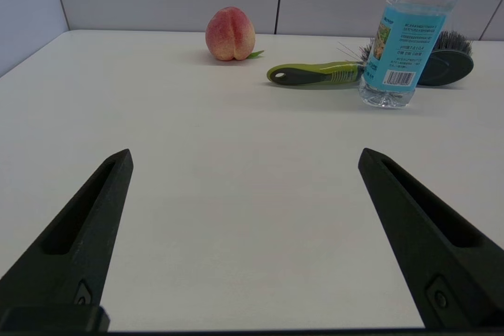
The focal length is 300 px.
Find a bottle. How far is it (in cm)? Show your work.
Position in the image: (414, 17)
Edges: (375, 35), (427, 59)
Size in pixels = √((427 - 375)² + (59 - 35)²) = 57 px
True size ≈ 6.1 cm
Distance from the camera = focal length × true size / size in pixels = 300 × 6.1 / 57 = 32.1 cm
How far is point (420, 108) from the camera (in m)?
0.375
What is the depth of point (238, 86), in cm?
40.6
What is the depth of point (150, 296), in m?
0.184
